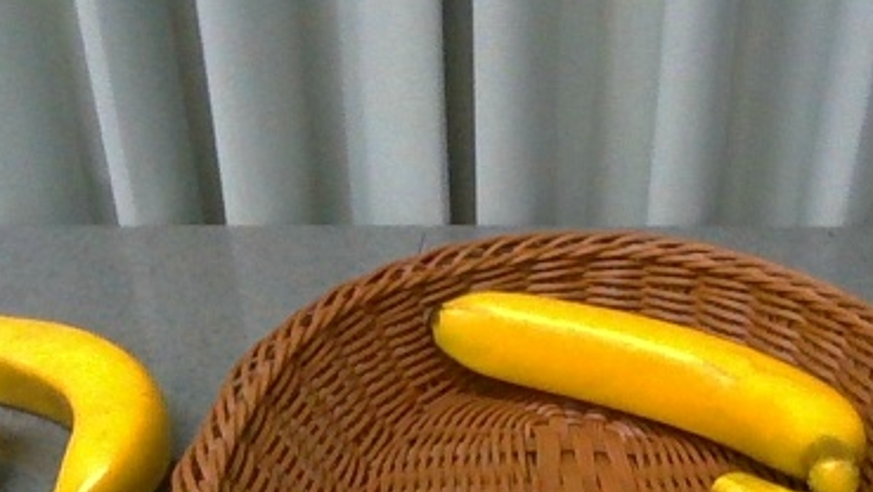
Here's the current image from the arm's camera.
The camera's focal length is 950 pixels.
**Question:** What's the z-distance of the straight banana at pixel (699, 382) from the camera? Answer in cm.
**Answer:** 36.5 cm

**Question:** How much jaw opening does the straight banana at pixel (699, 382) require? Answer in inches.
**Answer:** 1.6 in

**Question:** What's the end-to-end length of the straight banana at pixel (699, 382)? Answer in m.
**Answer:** 0.176 m

